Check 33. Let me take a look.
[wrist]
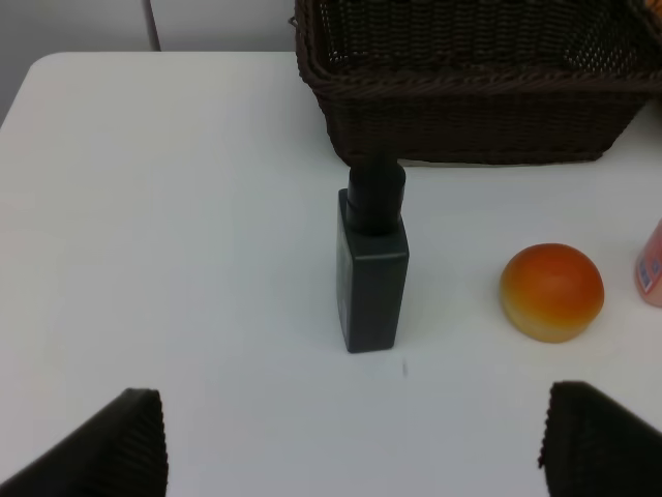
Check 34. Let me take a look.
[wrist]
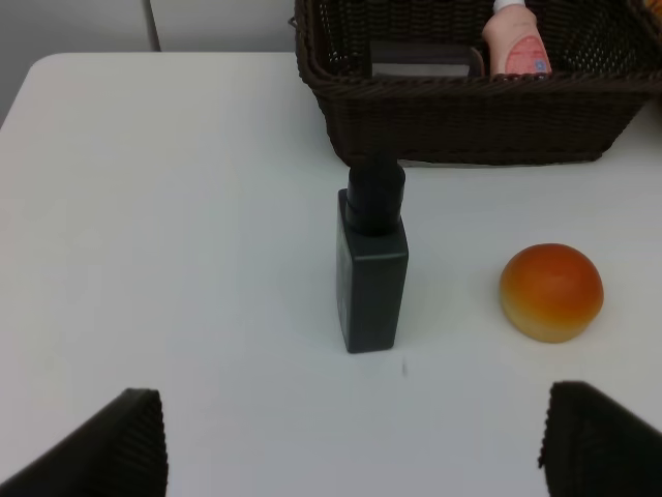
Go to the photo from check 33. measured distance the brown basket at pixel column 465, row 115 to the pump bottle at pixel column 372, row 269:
0.214 m
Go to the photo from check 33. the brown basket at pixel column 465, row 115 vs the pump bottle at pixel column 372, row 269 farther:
the brown basket
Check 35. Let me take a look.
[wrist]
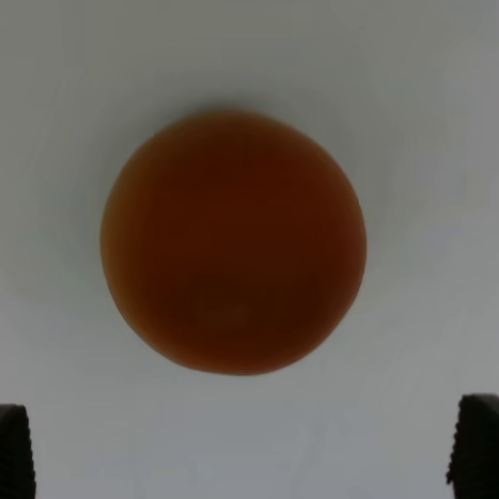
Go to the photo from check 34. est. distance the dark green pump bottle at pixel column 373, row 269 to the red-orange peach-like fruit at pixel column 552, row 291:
0.135 m
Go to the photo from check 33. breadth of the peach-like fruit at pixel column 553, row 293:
0.066 m
